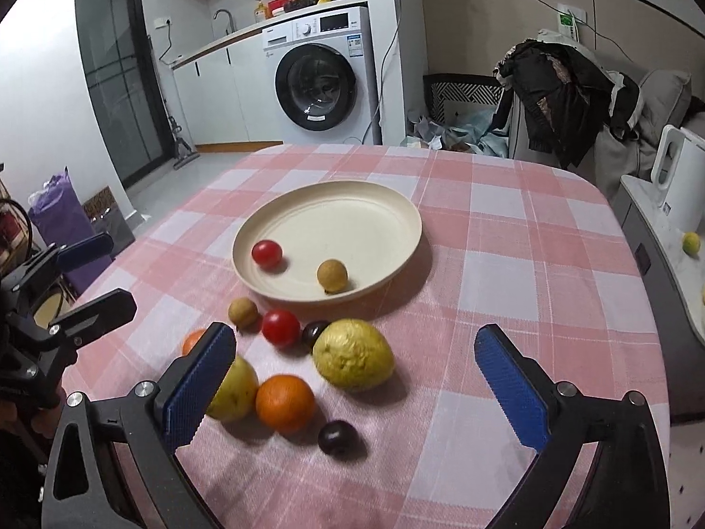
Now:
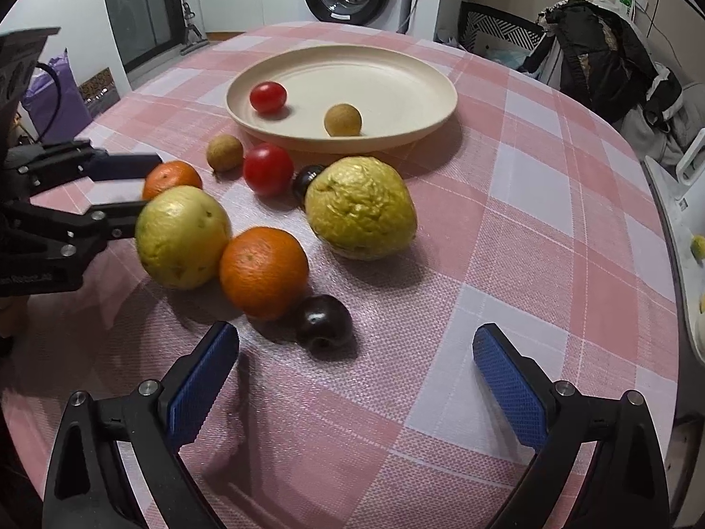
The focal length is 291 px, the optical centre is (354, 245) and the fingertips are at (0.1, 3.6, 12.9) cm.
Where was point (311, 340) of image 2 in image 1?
[333, 450]
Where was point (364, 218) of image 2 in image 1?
[353, 369]
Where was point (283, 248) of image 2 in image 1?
[299, 389]
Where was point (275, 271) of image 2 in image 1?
[296, 404]
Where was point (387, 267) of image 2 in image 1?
[380, 389]
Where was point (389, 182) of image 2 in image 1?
[367, 340]
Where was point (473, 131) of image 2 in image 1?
[441, 248]
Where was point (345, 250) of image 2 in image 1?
[346, 388]
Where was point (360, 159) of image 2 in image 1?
[345, 325]
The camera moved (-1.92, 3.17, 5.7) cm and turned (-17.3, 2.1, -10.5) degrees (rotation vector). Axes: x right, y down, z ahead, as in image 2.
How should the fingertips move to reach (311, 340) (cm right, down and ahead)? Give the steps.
Same point in image 1: (333, 450)
Lens distortion: too large to triangulate
Depth ≈ 11.2 cm
Right of the camera ≈ -1.7 cm
Down from the camera ≈ 3.8 cm
Offset = (right, down, depth) - fingertips = (-1.7, 3.8, 11.2) - (0.1, 3.6, 12.9) = (-1.8, 0.2, -1.7) cm
Would the fingertips close on that exact spot? yes
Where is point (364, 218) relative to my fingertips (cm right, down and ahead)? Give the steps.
Same point in image 1: (353, 369)
Lens distortion: too large to triangulate
Depth ≈ 11.9 cm
Right of the camera = (x - centre x) · depth / focal length = (364 - 354) · 11.9 / 291 = 0.4 cm
Down from the camera = (y - centre y) · depth / focal length = (218 - 245) · 11.9 / 291 = -1.1 cm
Offset = (right, down, depth) - fingertips = (0.4, -1.1, 11.9) - (0.1, 3.6, 12.9) = (0.3, -4.7, -1.0) cm
Would the fingertips close on that exact spot? no
